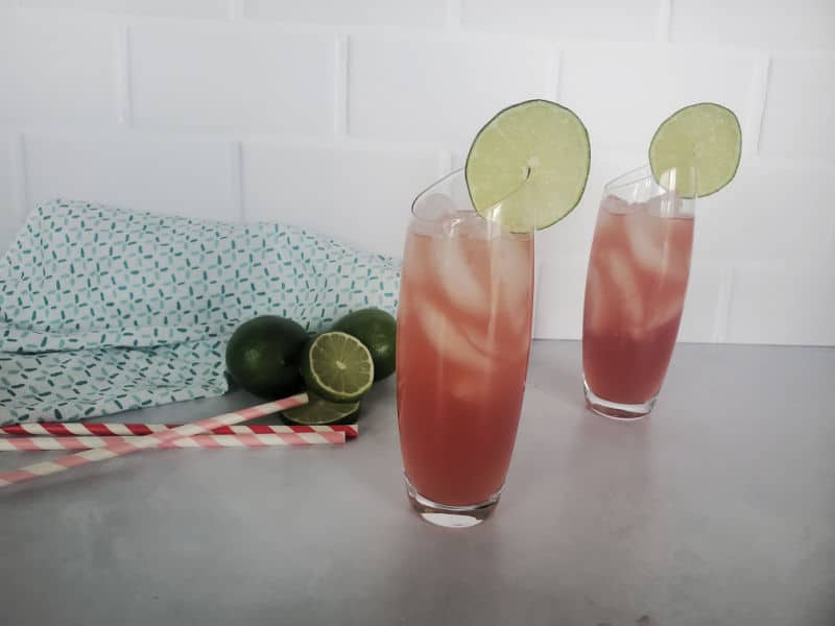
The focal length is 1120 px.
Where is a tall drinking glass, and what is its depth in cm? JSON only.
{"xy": [459, 352], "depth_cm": 49.6}
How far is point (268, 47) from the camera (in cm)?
75.3
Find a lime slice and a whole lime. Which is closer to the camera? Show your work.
Lime slice: at (529, 165), depth ≈ 49.1 cm
Whole lime: at (266, 356), depth ≈ 62.1 cm
Compare the depths: 49.1 < 62.1
Answer: lime slice
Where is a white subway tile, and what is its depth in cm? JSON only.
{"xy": [134, 173], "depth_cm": 77.9}
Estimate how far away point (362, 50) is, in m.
0.754
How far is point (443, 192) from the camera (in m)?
0.495
